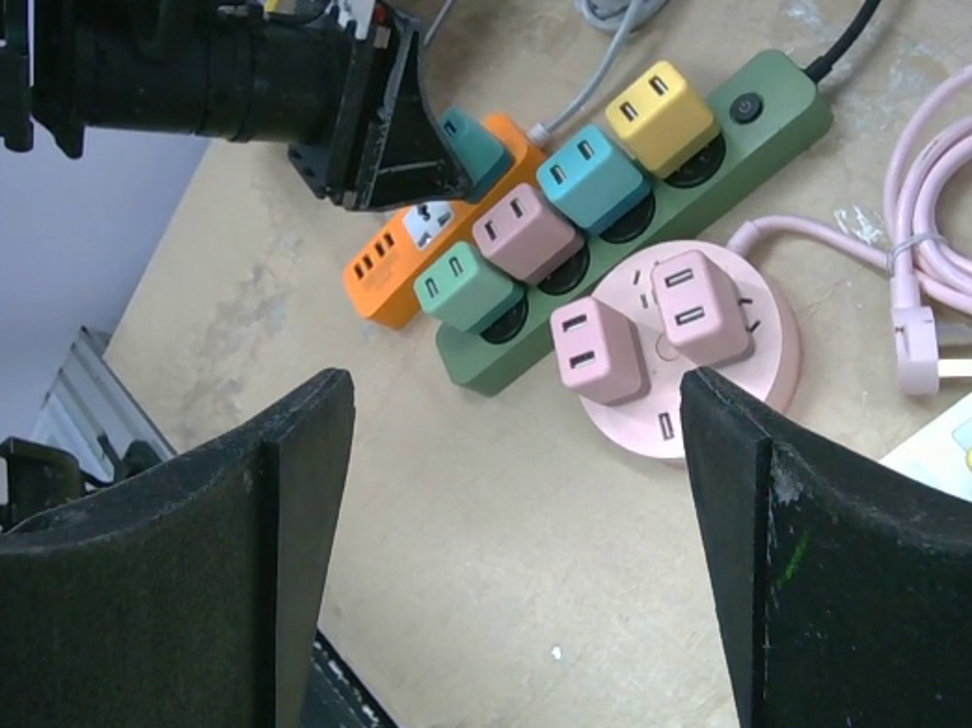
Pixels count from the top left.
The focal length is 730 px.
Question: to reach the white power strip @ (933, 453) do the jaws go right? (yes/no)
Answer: yes

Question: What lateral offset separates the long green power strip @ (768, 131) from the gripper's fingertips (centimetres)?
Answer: 12.1 right

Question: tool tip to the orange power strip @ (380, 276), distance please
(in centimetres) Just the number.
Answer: 34.7

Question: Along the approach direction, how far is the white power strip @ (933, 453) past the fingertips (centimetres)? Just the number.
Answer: 4.7

